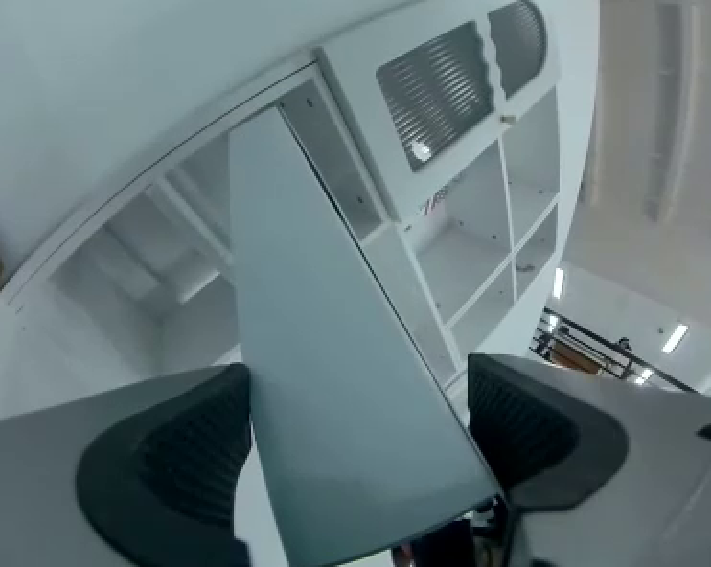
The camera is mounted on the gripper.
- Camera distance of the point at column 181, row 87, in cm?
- 39.6 cm
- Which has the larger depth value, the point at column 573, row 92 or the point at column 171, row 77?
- the point at column 573, row 92
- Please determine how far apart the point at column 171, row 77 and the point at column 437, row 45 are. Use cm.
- 47.2 cm
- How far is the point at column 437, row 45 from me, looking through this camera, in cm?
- 35.9 cm
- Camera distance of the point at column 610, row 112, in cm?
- 313.1 cm
